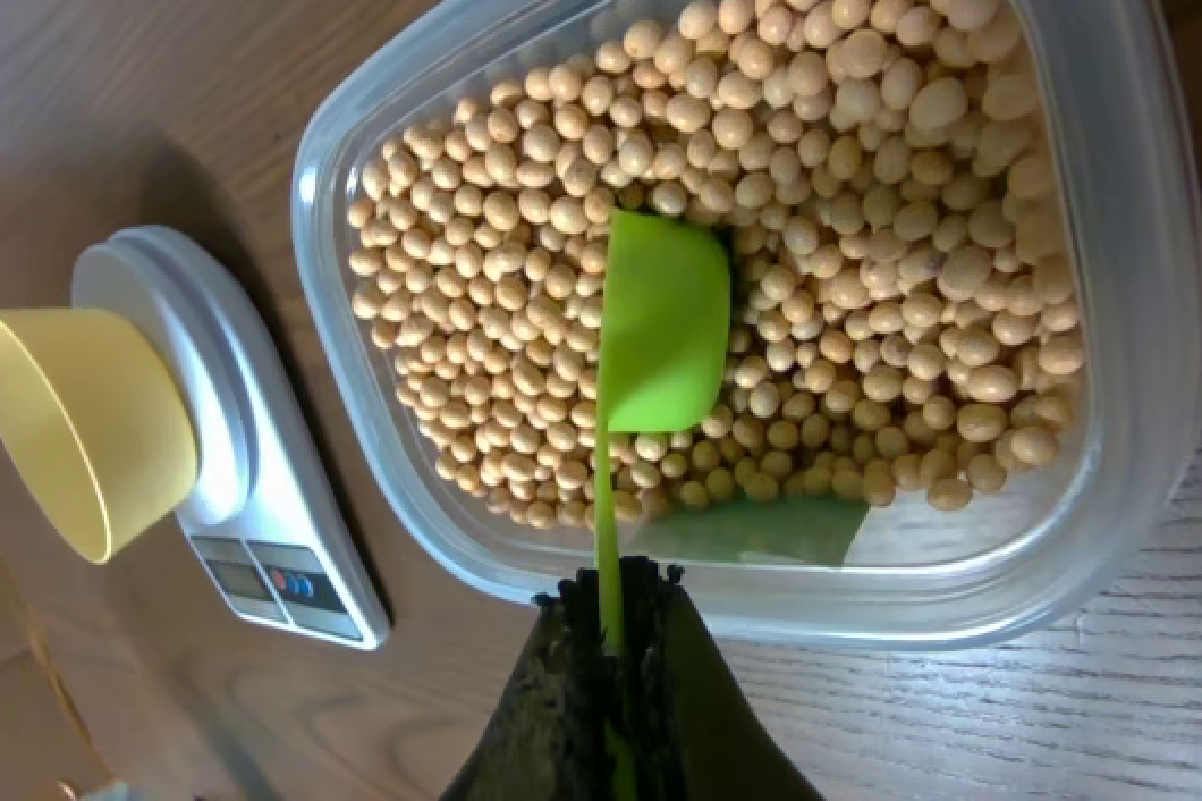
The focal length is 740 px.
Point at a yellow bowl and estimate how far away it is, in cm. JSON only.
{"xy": [80, 391], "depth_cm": 28.5}
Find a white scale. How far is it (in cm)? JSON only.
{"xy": [261, 520], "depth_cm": 35.6}
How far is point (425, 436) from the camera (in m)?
0.181
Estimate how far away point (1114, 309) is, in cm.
8.3
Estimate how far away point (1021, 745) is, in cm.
18.5
